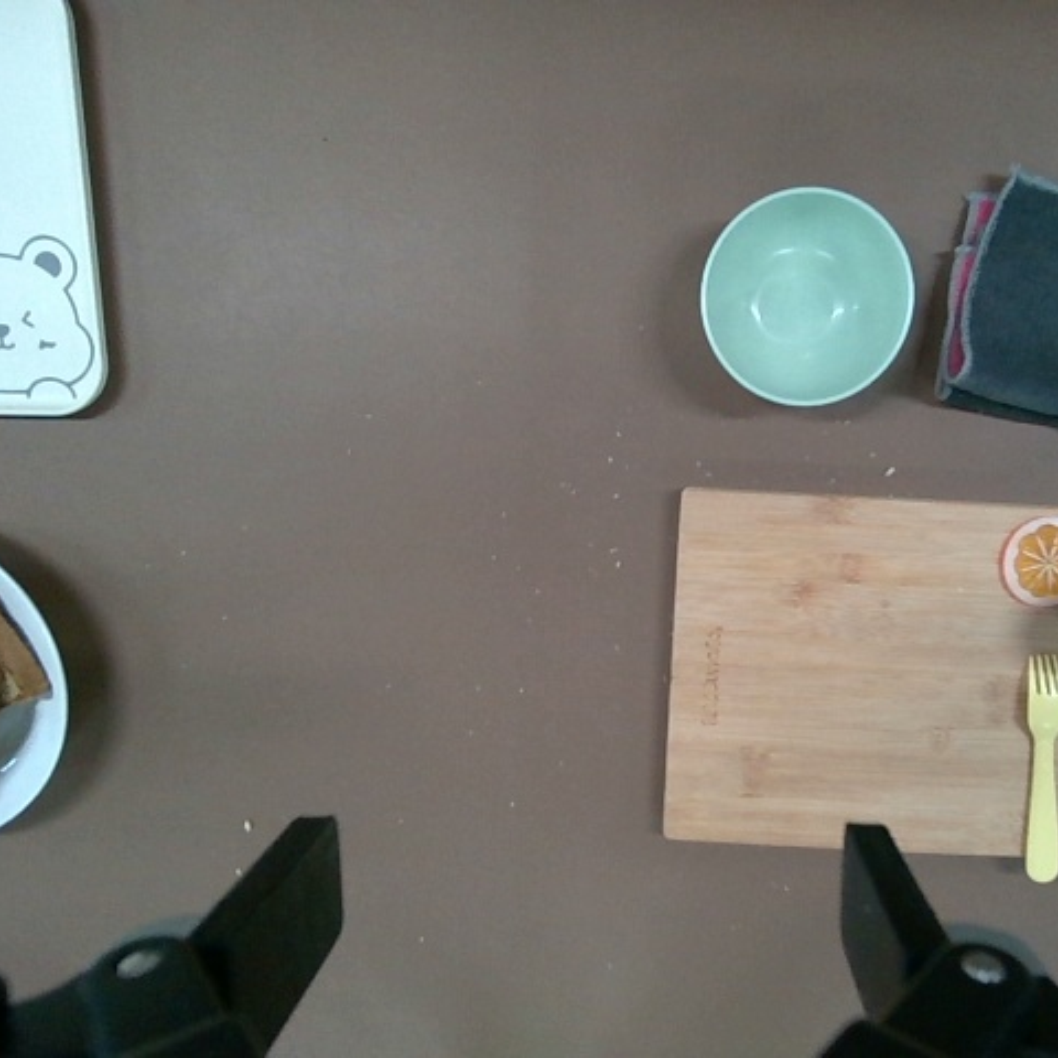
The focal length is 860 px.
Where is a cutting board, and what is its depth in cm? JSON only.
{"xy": [871, 662], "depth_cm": 55.1}
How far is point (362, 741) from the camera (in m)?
0.581
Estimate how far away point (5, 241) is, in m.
0.529
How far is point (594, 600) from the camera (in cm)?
56.1
